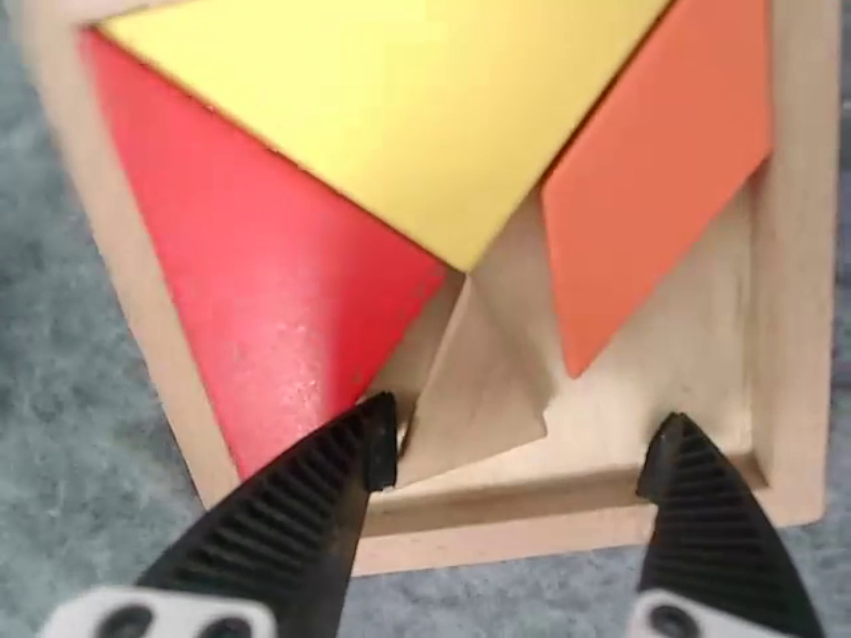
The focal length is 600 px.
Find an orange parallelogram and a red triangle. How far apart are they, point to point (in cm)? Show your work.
Orange parallelogram: at (652, 185), depth ≈ 9.5 cm
Red triangle: at (265, 291), depth ≈ 10.7 cm
Gap across the image ≈ 6.7 cm
Depth gap = 10.7 - 9.5 = 1.2 cm
Total distance = sqrt(gap across the image^2 + depth gap^2) = sqrt(6.7^2 + 1.2^2) = 6.8 cm
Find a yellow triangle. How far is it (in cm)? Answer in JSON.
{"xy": [398, 121], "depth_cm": 9.5}
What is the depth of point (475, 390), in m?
0.114
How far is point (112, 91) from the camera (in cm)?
9.8
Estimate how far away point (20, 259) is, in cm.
11.8
